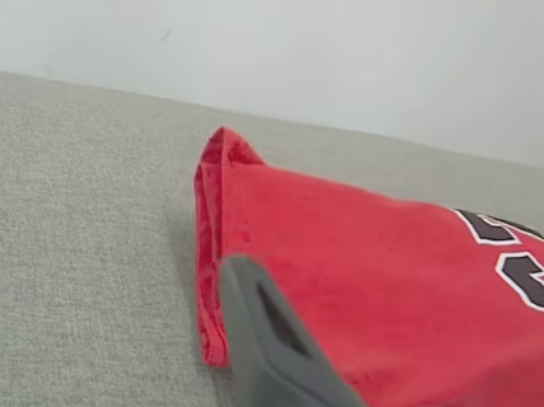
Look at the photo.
How far is the surface at (275, 186) from me, looking through this camera (millimetres)? Number only. 281
How far does the jersey at (394, 309) lie from the point of view of this shot (millimetres)? Number only. 262
The surface at (306, 59) is less than 2000 millimetres from camera, true? Write 1 for yes and 0 for no. 1
what is distance of the surface at (427, 272) to the camera
Measure in millimetres. Number only. 286
